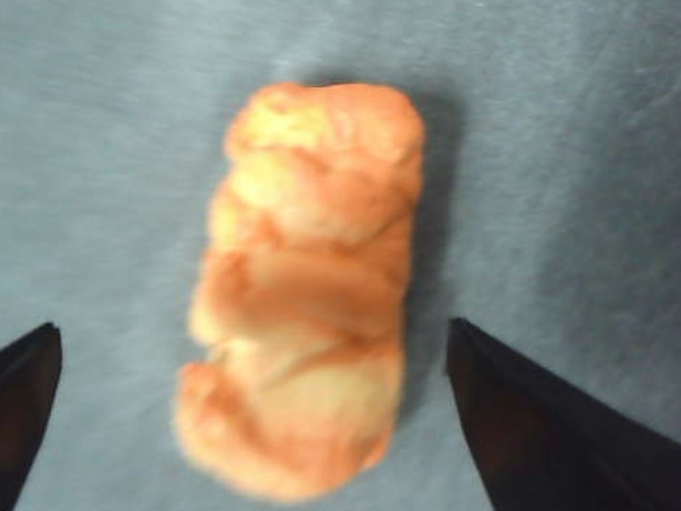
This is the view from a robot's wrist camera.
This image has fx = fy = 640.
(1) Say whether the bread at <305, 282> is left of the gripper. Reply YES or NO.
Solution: NO
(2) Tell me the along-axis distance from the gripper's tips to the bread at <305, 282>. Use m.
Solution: approx. 0.041 metres
